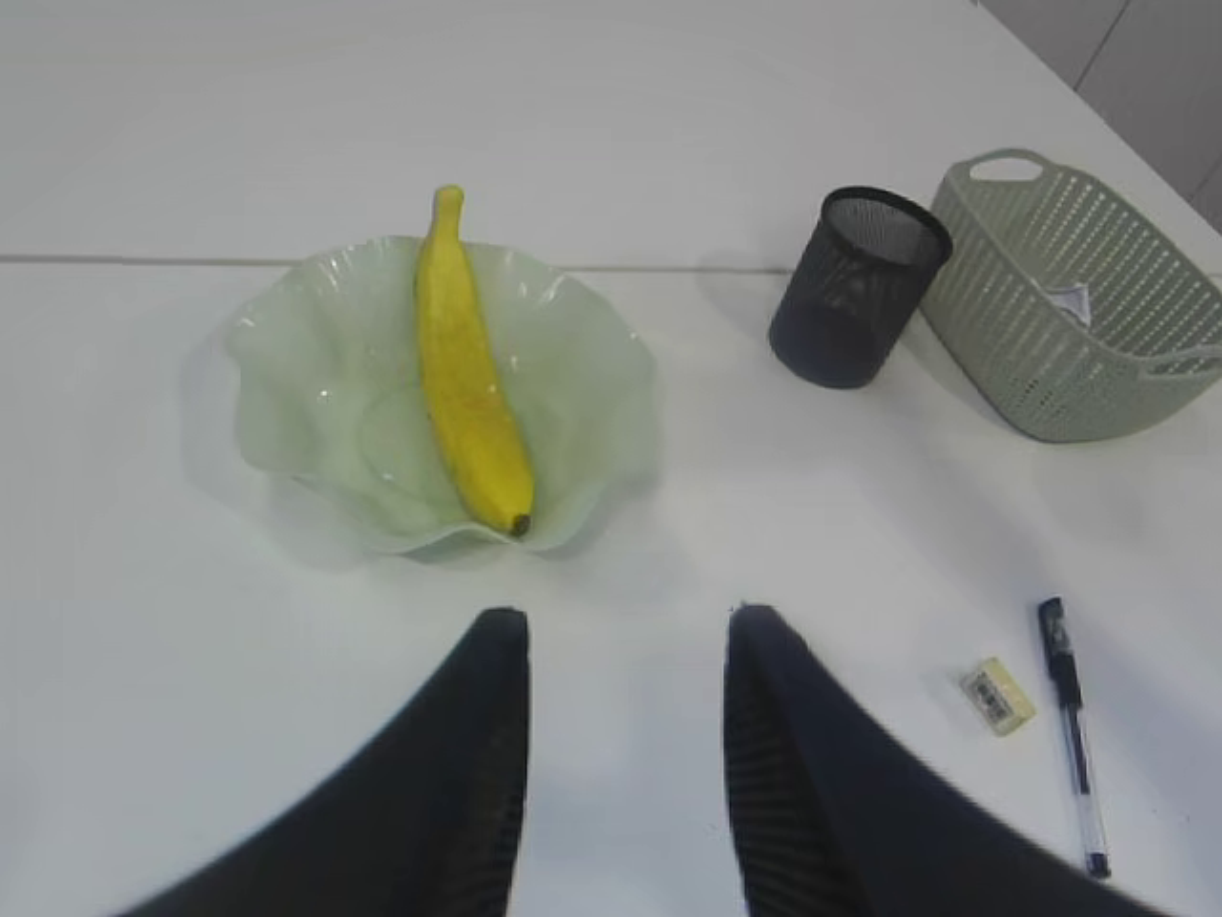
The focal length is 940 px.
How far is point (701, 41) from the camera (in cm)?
91.2
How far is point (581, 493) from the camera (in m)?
0.461
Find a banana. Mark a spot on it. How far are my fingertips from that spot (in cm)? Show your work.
Where the fingertips would meet: pixel (630, 674), depth ≈ 12.0 cm
Banana: pixel (468, 409), depth ≈ 48.0 cm
Ahead = object depth - fingertip depth = 48.0 - 12.0 = 36.0 cm
Right of the fingertips ≈ -7.6 cm
Down from the fingertips ≈ -4.1 cm
Distance = √(ahead² + right² + down²) = √(36.0² + (-7.6)² + (-4.1)²) = 37.0 cm
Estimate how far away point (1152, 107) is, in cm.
131.2
